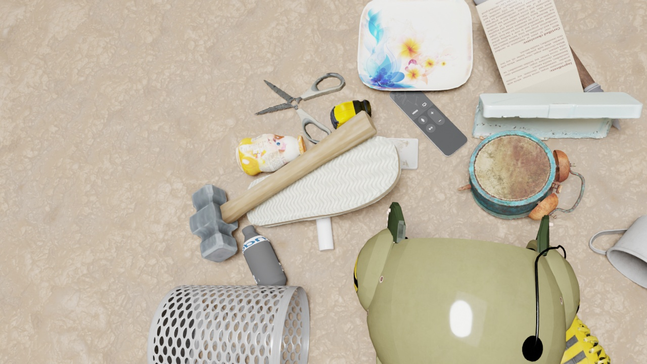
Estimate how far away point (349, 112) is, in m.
0.726
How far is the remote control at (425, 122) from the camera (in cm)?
75.5
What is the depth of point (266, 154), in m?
0.720
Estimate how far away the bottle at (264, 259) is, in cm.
71.8
